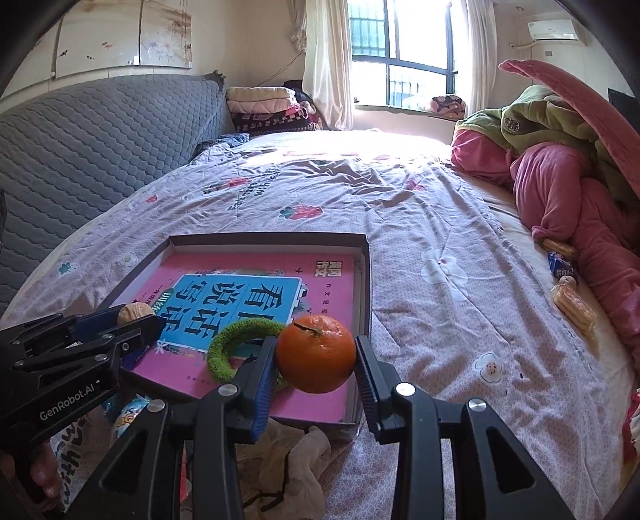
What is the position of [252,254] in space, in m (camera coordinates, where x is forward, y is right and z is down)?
(0.322, -0.088, -0.034)

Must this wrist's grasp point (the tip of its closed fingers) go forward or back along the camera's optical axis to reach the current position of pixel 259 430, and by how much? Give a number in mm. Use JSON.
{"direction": "back", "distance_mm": 63}

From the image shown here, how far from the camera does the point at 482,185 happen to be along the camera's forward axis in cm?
58.0

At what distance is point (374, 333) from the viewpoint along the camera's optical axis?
0.695 feet

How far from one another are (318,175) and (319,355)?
56.4 centimetres

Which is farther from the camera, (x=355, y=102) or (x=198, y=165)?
(x=355, y=102)

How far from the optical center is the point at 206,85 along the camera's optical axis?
1.118m

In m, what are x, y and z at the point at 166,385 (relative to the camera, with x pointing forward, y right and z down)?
(0.167, -0.129, 0.090)

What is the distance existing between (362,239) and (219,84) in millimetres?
1854

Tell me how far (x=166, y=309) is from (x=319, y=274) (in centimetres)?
18.6

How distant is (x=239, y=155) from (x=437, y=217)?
2.500ft

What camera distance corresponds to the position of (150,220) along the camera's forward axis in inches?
17.04

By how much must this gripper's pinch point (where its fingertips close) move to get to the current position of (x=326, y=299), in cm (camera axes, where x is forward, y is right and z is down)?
(11.5, 0.8, -1.7)

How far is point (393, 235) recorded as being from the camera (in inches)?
13.74

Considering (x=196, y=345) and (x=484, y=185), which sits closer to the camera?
(x=196, y=345)

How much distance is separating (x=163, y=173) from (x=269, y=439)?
1.191 m

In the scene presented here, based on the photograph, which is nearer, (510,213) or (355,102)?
(510,213)

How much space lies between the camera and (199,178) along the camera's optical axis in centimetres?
63.3

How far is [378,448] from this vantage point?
0.130 meters

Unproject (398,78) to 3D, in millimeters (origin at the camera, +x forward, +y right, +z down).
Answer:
(2319, 1071, -2686)

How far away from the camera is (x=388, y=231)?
358mm

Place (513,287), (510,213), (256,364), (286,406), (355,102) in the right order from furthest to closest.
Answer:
1. (355,102)
2. (510,213)
3. (513,287)
4. (286,406)
5. (256,364)

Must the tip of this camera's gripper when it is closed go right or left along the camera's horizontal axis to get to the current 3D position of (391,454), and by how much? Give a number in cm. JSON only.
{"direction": "right", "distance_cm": 4.7}

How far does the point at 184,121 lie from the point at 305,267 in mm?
1294

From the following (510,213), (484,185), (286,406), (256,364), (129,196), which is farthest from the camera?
(129,196)

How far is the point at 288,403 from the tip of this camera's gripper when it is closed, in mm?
61

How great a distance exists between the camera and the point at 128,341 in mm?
109
